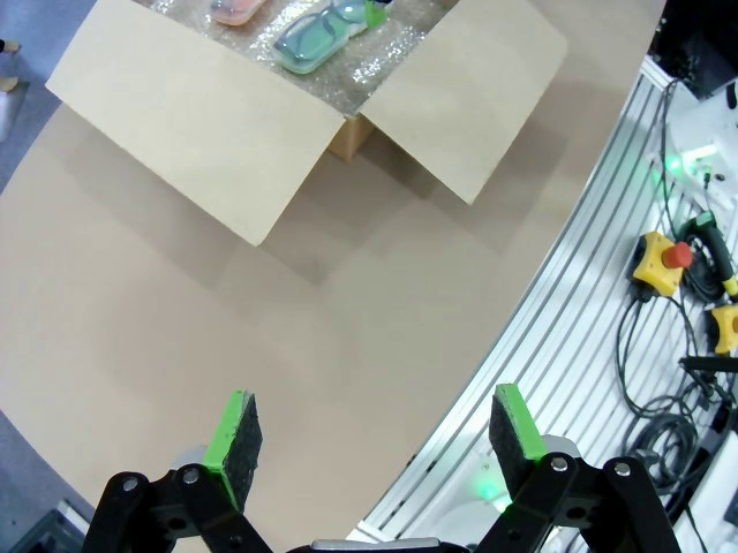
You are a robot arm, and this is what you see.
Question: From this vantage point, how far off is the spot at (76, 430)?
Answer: 36.2 centimeters.

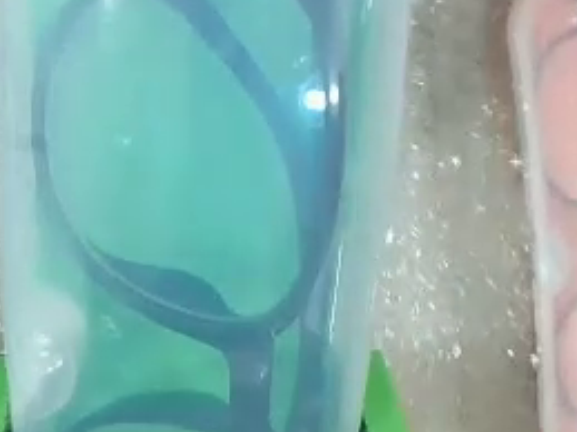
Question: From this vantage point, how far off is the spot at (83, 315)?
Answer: 11.8 centimeters.

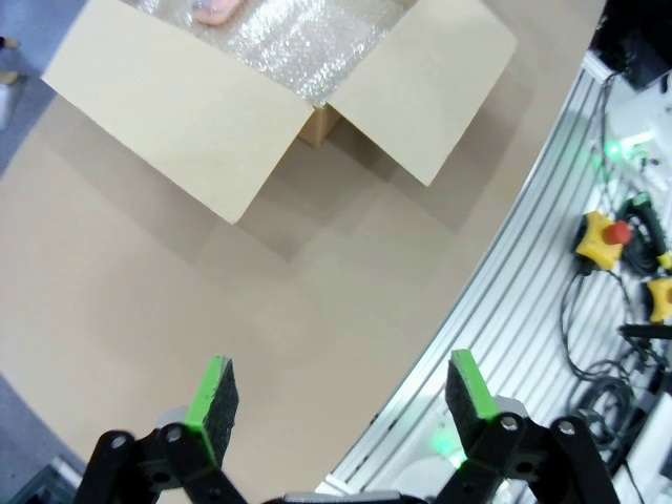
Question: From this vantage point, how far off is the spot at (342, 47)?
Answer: 41.4 centimeters.

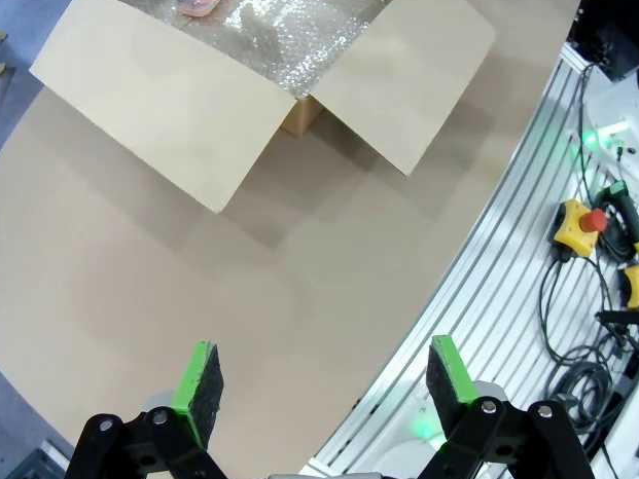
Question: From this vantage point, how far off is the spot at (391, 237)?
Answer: 41.1 centimeters.

